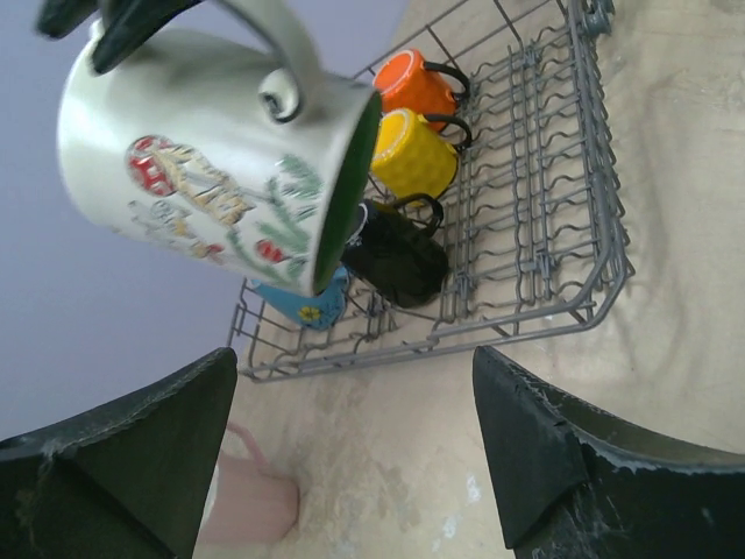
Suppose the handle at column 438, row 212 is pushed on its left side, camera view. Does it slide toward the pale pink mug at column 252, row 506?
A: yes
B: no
B: no
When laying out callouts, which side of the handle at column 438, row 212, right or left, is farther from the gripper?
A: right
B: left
A: right
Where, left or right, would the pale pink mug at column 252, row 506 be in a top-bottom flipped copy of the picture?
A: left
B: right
A: left
